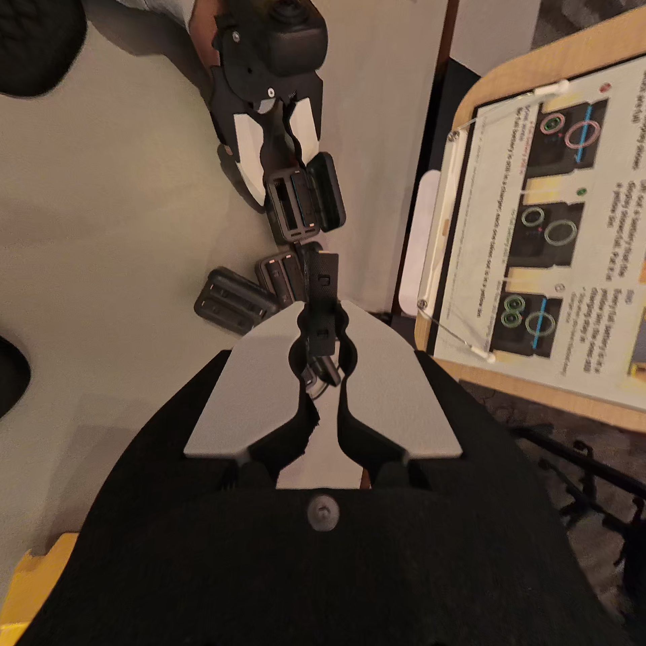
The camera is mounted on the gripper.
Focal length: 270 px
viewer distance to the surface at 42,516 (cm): 30.5
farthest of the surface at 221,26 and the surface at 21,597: surface at 21,597
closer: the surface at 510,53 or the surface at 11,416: surface at 11,416
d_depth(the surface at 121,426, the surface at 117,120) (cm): 4.2
